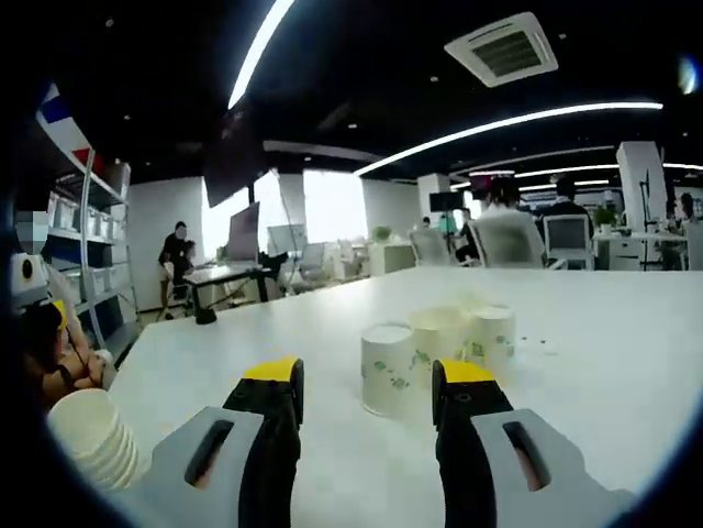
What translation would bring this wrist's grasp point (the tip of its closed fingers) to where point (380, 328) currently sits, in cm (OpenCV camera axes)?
(0.6, 2.1, 11.2)

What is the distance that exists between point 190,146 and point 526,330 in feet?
15.07

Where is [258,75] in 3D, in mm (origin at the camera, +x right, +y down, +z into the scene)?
(-1209, -2075, 1860)

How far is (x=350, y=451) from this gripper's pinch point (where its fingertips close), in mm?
122

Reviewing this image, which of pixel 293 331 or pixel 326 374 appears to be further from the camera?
pixel 293 331

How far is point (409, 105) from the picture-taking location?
2.82 metres

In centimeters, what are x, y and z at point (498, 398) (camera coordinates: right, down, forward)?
(5.1, 5.4, 6.5)

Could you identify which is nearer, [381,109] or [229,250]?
[229,250]

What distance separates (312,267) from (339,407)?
2.87m

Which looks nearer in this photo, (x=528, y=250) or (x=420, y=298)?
(x=420, y=298)

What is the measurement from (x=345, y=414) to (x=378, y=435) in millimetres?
48

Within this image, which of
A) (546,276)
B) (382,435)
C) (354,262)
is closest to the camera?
(382,435)

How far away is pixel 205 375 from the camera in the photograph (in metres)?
0.27

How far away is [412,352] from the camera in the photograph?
21.3cm

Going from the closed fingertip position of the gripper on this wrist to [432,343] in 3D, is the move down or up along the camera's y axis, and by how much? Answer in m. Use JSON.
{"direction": "down", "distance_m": 0.039}

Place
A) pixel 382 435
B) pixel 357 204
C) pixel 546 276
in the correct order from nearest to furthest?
pixel 382 435 < pixel 546 276 < pixel 357 204

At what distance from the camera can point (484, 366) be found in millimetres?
213

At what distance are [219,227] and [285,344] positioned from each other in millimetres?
4766

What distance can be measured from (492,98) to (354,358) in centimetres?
360.5

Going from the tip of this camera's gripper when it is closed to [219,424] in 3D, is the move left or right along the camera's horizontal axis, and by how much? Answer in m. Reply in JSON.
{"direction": "left", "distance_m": 0.056}

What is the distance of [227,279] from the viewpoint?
68.3 centimetres

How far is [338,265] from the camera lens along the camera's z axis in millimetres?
4625

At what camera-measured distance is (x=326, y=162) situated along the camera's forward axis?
204.66 inches

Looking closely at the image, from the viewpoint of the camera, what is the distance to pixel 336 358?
340 millimetres

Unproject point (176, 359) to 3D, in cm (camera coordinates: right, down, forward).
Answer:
(-35.9, 19.6, 30.3)

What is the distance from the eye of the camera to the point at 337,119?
319.4cm

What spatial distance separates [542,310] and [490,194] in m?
1.11
